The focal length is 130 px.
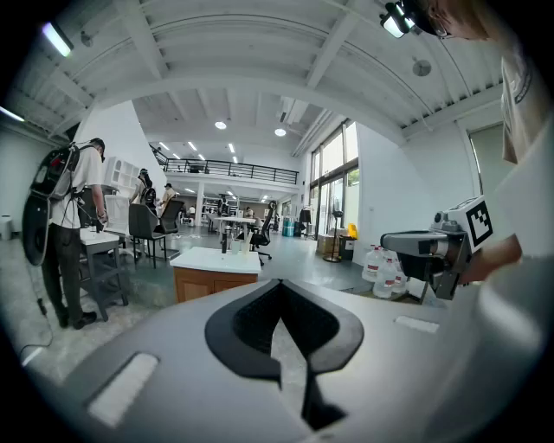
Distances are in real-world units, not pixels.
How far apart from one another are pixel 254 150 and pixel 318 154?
3427 millimetres

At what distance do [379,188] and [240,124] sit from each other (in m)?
6.812

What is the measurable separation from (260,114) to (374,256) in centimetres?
671.2

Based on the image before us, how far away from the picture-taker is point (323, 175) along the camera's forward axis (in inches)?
200.10

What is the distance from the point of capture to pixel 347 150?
3.642 m

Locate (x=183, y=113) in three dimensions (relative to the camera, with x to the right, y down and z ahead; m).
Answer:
(-4.544, -5.019, 4.424)

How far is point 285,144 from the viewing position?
6.611 metres

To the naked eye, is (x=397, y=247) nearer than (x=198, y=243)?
Yes

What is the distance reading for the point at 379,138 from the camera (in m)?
2.115

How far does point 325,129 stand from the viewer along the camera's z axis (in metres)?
4.335

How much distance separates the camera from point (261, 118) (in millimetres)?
5263

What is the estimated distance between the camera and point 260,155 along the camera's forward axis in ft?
22.306

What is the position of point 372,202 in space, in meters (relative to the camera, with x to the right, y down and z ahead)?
(1.993, -0.345, 2.405)

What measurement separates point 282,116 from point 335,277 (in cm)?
521.5

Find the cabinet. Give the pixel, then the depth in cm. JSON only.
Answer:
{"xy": [208, 282], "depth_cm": 74.0}

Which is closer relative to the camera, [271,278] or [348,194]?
[271,278]

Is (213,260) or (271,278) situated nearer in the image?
(213,260)

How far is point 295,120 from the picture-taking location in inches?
186.53
